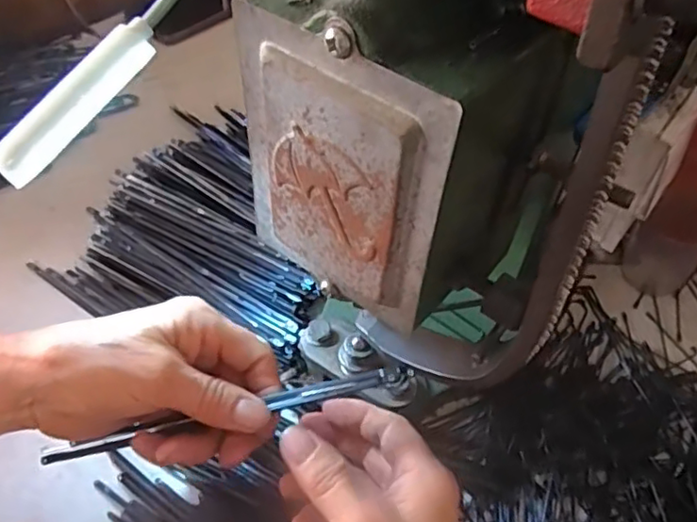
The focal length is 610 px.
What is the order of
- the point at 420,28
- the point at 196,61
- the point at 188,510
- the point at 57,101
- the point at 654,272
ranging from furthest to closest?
the point at 196,61
the point at 654,272
the point at 188,510
the point at 57,101
the point at 420,28

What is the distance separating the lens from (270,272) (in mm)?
433

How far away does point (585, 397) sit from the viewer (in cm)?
39.8

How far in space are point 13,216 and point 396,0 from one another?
1.393 ft

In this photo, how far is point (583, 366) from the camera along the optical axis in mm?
416

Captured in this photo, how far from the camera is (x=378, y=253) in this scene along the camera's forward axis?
8.99 inches

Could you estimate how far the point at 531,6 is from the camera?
0.446ft

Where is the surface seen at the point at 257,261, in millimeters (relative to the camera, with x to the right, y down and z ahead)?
(-66, 0, 440)

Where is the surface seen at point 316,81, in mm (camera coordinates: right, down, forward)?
(-10, -58, 196)

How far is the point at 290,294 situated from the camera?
1.401 feet

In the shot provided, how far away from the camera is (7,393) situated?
261mm

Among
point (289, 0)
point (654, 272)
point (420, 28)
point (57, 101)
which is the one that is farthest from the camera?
point (654, 272)

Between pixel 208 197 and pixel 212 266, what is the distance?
0.225 feet

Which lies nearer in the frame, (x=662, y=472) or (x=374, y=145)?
(x=374, y=145)

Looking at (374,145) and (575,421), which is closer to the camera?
(374,145)

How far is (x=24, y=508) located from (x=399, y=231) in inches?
11.16

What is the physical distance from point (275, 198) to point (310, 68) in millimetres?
68

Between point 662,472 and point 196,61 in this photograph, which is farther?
point 196,61

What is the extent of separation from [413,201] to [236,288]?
25.6 centimetres

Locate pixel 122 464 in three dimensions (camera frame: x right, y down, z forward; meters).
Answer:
(-0.133, 0.120, 0.363)

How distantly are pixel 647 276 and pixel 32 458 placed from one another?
0.449 m

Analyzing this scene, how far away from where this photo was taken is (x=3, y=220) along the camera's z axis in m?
0.488

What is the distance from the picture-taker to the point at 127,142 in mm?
544
